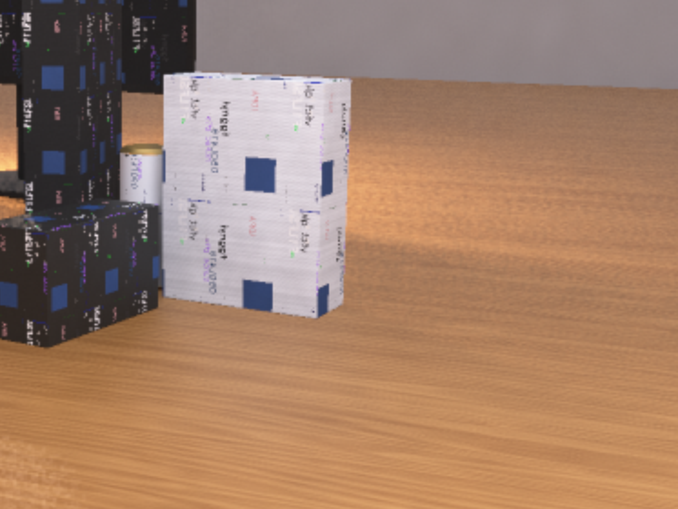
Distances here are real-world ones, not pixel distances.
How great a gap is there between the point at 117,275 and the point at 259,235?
13.3cm

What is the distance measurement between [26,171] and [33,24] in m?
0.136

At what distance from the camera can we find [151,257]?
105.3 cm

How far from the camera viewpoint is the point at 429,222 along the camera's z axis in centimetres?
155.5

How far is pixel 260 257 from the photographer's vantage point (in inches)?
42.01

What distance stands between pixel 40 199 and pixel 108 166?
0.402ft

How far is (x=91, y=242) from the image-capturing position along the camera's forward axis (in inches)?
38.19

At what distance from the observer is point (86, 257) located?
3.167ft

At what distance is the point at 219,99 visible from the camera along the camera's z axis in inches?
41.56

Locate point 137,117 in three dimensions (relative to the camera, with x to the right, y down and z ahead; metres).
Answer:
(-0.477, -0.326, 2.860)

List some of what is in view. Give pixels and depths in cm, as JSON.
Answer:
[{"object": "box", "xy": [69, 269], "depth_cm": 94.7}]

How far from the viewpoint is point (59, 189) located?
112.3 centimetres

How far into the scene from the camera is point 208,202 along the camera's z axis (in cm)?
107.7

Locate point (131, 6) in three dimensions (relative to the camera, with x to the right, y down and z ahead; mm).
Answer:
(-273, -328, 1591)

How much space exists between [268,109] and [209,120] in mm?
57
